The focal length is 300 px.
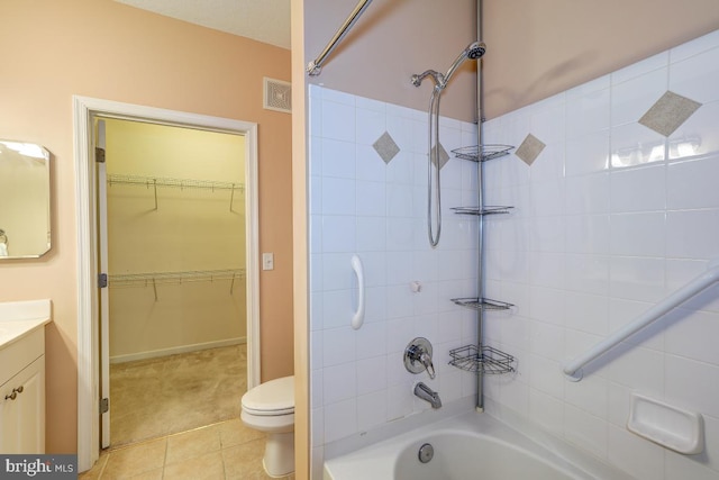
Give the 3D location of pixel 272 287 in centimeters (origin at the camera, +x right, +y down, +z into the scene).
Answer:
(-63, 34, 217)

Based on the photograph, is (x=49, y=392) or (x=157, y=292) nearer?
(x=49, y=392)

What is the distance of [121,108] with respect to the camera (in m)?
1.76

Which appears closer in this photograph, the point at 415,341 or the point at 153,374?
the point at 415,341

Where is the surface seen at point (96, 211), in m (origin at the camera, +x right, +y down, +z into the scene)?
(-1.57, -0.17, 1.80)

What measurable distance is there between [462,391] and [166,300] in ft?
10.6

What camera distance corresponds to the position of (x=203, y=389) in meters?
2.61

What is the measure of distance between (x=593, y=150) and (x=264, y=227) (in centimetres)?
188

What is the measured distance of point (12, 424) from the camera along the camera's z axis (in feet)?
4.29

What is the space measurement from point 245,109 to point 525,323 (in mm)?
2136

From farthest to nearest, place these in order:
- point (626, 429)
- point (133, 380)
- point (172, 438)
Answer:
point (133, 380) > point (172, 438) > point (626, 429)

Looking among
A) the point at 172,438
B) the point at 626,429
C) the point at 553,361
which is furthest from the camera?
the point at 172,438

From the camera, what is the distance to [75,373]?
65.8 inches

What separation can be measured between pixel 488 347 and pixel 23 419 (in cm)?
220

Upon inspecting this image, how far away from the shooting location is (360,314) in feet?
3.72

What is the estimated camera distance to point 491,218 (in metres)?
1.46

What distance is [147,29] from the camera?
6.03 feet

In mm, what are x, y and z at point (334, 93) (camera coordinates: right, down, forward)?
(-97, -563, 1159)

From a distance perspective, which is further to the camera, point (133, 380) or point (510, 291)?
point (133, 380)

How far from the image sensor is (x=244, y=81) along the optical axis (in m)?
2.10

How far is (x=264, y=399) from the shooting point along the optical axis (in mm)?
1638

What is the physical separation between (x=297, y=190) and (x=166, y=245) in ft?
9.36

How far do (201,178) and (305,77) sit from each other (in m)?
2.85
